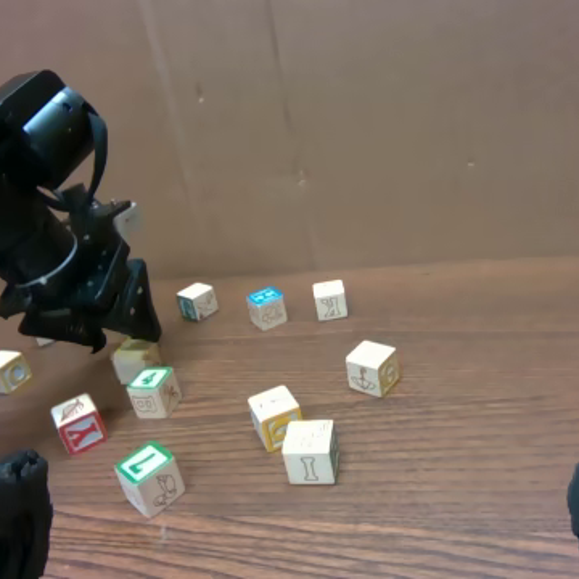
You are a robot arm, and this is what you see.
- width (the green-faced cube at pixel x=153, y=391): 4 cm
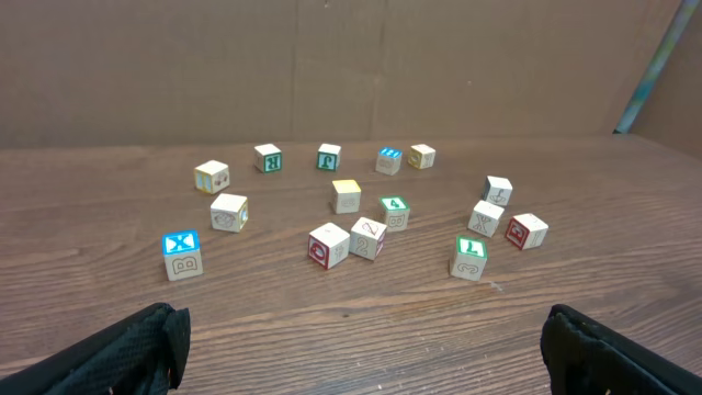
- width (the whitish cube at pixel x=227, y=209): 4 cm
